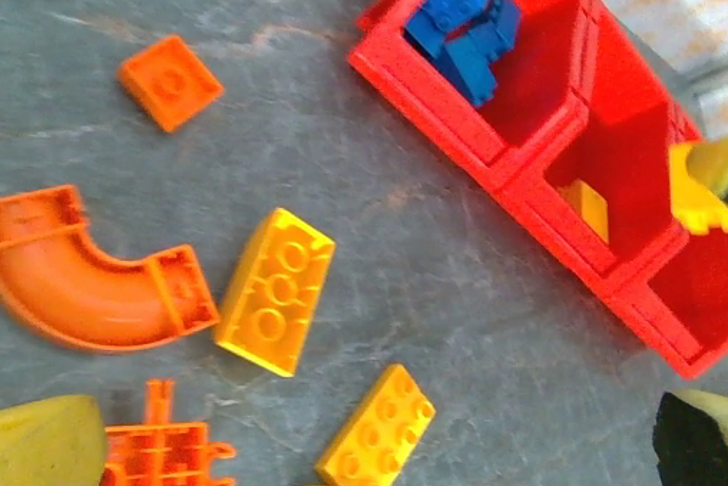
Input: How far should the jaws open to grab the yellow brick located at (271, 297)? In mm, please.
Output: 35
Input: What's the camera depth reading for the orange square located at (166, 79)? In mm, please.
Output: 241
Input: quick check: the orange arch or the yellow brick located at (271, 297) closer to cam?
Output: orange arch
